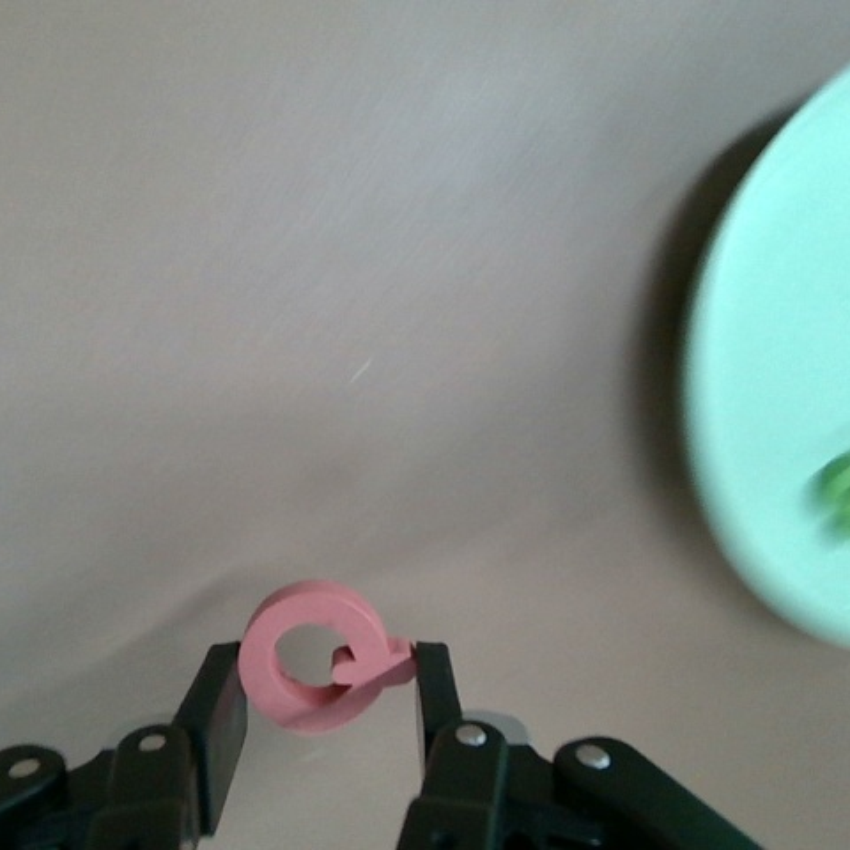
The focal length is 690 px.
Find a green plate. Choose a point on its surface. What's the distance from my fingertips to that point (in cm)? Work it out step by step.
Where the fingertips would meet: at (327, 677), depth ≈ 16.4 cm
Green plate: at (811, 335), depth ≈ 23.4 cm
Ahead = object depth − fingertip depth = 23.4 − 16.4 = 7.0 cm
Right of the fingertips ≈ 16.2 cm
Down from the fingertips ≈ -9.2 cm
Total distance = √(ahead² + right² + down²) = √(7.0² + 16.2² + (-9.2)²) = 19.9 cm
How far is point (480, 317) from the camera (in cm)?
21.5
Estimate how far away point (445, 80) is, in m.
0.204
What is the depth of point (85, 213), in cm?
19.2
